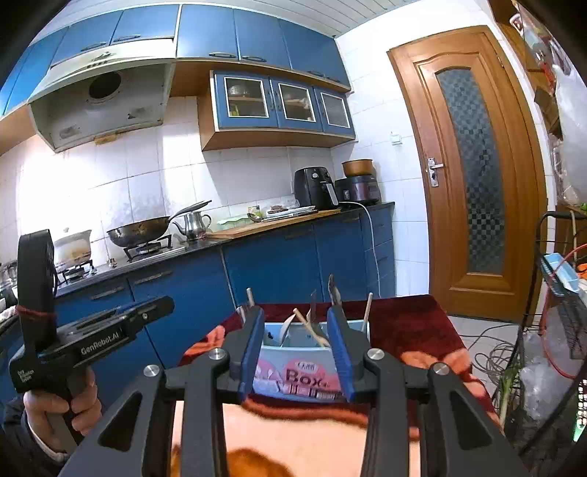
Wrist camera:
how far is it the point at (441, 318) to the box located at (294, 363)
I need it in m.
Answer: 0.350 metres
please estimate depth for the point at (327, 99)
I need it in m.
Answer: 1.353 metres
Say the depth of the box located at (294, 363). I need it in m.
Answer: 0.277 metres
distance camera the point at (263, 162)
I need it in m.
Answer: 1.452 metres
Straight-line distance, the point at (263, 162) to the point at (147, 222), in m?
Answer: 0.936 metres
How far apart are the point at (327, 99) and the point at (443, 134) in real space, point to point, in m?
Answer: 0.856 metres
